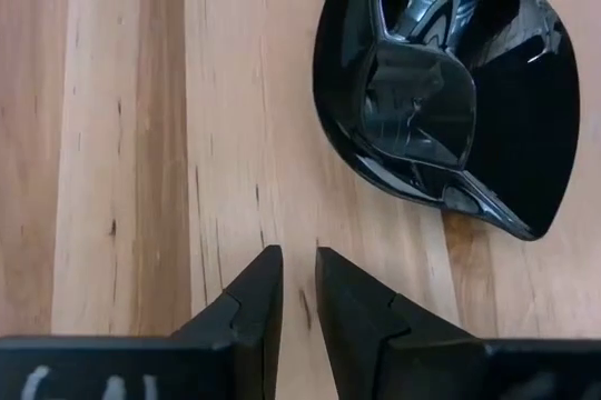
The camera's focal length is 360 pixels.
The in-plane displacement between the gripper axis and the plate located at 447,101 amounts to 4.8 cm to the right and 4.6 cm up.
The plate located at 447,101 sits 11.9 cm from the camera.
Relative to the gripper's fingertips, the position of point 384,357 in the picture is lower.
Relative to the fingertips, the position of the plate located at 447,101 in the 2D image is higher.
